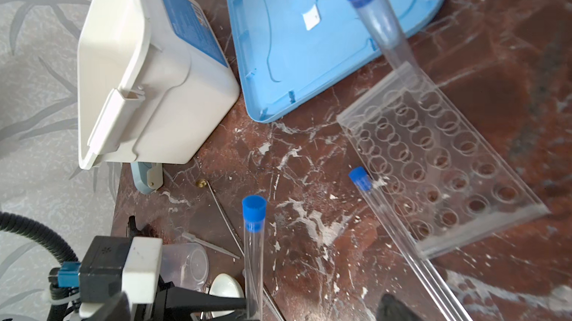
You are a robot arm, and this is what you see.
In which lateral direction, left or right, does the small white dish at (226,288) sit relative to the gripper? Reply in plain English. left
How much more forward travel do the fingers need to be level with the small white dish at (226,288)? Reply in plain English. That'd be 0.17 metres.
